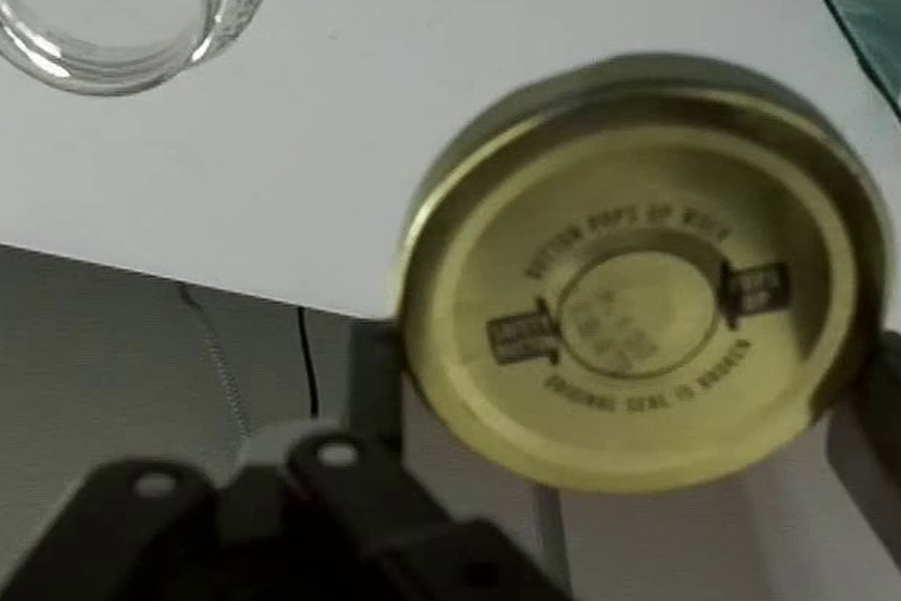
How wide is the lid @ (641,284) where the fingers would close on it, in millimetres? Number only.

63

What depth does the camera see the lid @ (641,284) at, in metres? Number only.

0.150

